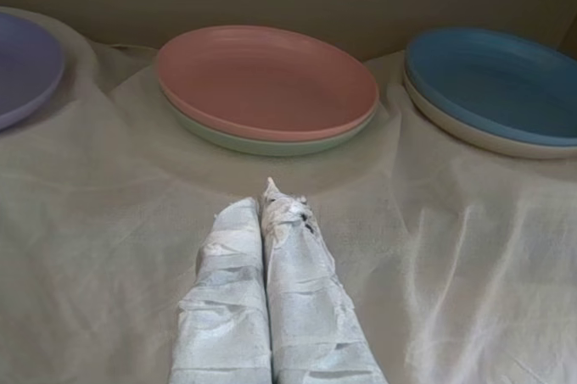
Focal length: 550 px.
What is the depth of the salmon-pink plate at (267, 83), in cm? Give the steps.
Actual size ≈ 18.8 cm
Endpoints: (157, 72), (377, 95)
Size in the image = √((377 - 157)² + (95 - 72)²) = 221 px
Depth = focal length · actual size / size in the image = 550 · 18.8 / 221 = 46.8 cm
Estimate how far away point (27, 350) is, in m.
0.525
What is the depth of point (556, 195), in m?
0.437
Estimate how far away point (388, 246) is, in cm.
41.4
